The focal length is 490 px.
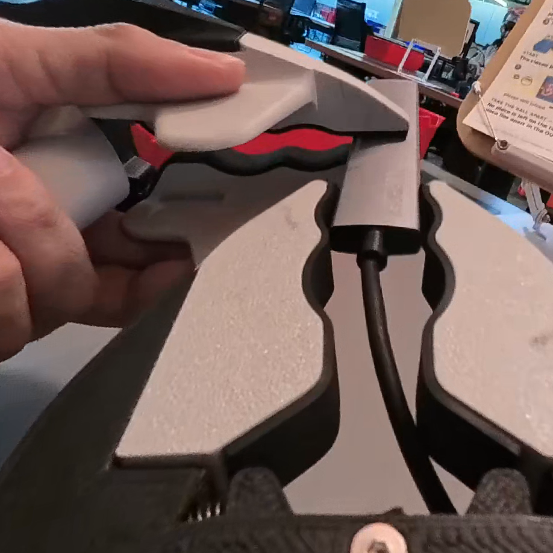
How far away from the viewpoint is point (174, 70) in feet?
0.414

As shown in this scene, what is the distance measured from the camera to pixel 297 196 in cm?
11.8

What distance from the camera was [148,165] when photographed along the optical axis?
181mm

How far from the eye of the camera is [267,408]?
7.4cm

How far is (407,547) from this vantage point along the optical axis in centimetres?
5.3

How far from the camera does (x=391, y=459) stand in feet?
0.732

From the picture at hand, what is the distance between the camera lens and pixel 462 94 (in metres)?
1.891

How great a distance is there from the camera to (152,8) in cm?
14.2
